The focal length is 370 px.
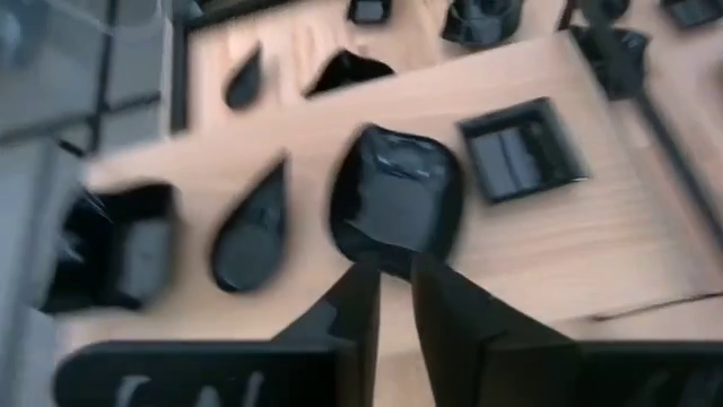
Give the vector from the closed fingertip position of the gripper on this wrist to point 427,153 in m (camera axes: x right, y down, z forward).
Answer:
(0.029, -0.053, 0.118)

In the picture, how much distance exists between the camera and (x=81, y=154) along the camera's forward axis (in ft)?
1.007

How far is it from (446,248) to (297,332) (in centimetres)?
16.1

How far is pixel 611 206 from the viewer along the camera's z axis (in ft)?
0.719

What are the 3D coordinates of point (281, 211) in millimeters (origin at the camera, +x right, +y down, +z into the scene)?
(-55, 3, 245)

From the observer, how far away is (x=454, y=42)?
1.478ft

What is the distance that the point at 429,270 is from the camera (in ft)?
0.291

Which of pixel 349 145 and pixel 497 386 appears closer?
pixel 497 386

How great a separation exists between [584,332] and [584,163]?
10.3 centimetres

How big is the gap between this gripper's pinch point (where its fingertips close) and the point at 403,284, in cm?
12.1

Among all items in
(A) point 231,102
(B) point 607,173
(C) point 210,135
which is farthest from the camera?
(A) point 231,102

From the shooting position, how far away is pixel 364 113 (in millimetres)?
275

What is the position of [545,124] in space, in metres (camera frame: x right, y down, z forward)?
(0.117, -0.054, 0.236)

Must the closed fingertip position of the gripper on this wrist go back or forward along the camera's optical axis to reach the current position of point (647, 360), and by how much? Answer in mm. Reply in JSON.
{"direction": "back", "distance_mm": 76}

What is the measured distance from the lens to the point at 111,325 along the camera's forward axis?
0.828 ft

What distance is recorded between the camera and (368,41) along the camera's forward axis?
0.493 metres

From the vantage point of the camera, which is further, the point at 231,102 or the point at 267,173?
the point at 231,102

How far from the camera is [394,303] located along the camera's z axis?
0.223 metres

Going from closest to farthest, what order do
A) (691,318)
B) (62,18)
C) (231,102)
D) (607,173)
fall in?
(691,318), (607,173), (231,102), (62,18)

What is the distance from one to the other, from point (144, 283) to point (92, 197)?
7.8 cm

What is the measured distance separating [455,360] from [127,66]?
2.315m

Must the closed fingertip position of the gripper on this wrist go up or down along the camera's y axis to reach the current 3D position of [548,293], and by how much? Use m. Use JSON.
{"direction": "down", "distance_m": 0.030}

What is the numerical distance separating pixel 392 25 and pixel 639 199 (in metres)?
0.390

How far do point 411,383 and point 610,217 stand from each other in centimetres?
15.3

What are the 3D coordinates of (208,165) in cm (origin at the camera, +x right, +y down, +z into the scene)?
(-12.1, -3.3, 28.4)

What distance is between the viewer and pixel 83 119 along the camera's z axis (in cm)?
179.0

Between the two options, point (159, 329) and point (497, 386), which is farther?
point (159, 329)
